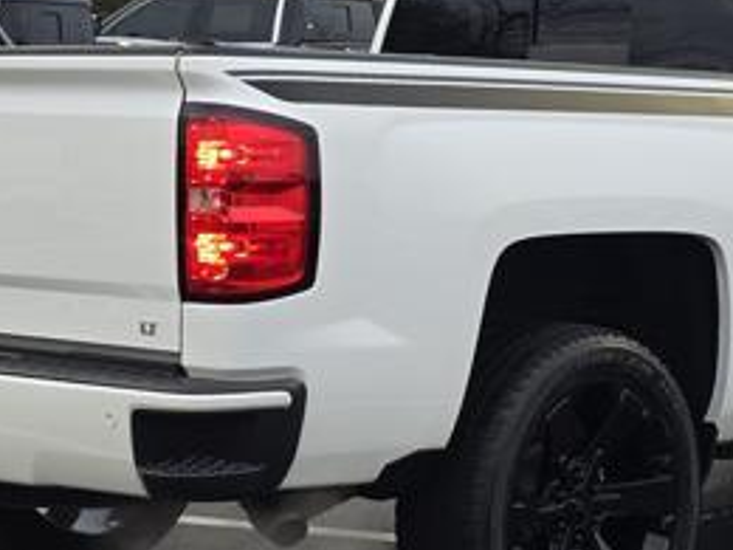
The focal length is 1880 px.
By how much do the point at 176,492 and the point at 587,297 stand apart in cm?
145

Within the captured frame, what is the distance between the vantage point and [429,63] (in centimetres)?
409

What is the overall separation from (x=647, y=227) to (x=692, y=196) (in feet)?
0.54

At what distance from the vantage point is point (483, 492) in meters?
4.18

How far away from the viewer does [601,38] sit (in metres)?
5.68

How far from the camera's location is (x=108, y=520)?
5.30 metres

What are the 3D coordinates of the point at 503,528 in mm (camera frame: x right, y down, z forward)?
(309, 572, 4237)

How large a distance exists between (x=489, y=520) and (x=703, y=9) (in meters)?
1.96

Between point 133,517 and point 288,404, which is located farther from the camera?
point 133,517

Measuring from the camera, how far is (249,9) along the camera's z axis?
19215mm

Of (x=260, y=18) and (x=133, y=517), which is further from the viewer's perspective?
(x=260, y=18)

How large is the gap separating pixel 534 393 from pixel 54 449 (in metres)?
1.08

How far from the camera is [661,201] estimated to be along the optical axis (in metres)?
4.45

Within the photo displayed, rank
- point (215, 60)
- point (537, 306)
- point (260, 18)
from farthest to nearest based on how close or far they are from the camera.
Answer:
point (260, 18), point (537, 306), point (215, 60)

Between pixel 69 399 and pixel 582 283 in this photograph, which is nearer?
pixel 69 399

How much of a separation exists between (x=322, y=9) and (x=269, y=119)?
52.0 ft

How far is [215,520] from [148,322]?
2.75 meters

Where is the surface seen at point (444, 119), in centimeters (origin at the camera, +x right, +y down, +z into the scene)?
(17, -33, 403)

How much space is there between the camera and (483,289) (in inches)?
162

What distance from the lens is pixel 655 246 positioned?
15.3 feet

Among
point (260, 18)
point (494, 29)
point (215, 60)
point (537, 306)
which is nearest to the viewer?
point (215, 60)

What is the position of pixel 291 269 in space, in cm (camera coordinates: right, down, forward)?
(-15, -1, 378)

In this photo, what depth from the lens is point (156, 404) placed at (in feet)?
12.2
